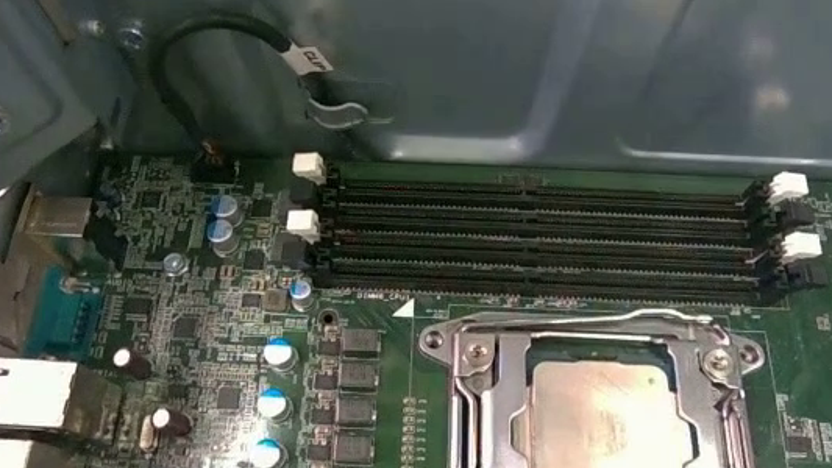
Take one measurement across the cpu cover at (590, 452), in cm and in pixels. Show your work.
True span ≈ 8.2 cm
Opposite edges: (450, 456), (749, 448)
Span in pixels = sqrt((749 - 450)^2 + (456 - 448)^2) = 299 px
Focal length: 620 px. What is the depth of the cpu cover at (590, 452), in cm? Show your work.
Distance = focal length * true span / span in pixels = 620 * 8.2 / 299 = 17.0 cm
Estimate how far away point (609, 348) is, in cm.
18.0
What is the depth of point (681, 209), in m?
0.198
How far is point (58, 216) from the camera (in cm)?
17.2
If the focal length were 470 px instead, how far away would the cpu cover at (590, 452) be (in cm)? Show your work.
Distance = focal length * true span / span in pixels = 470 * 8.2 / 299 = 12.9 cm
